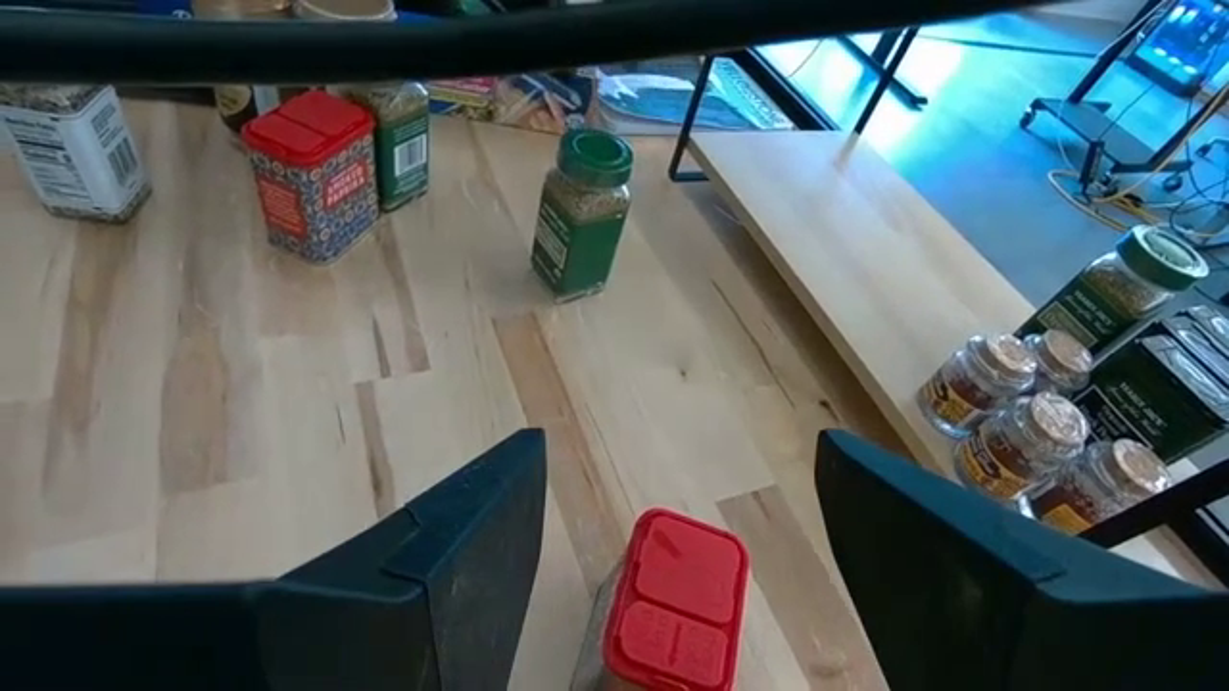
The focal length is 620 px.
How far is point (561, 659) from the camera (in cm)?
28.3
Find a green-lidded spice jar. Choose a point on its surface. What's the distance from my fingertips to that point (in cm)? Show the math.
Where the fingertips would meet: at (687, 454), depth ≈ 10.9 cm
Green-lidded spice jar: at (1133, 279), depth ≈ 36.0 cm
Ahead = object depth - fingertip depth = 36.0 - 10.9 = 25.1 cm
Right of the fingertips ≈ 28.6 cm
Down from the fingertips ≈ -5.9 cm
Straight-line distance = √(ahead² + right² + down²) = √(25.1² + 28.6² + (-5.9)²) = 38.5 cm
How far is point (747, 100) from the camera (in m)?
0.682
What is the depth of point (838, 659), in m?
0.314
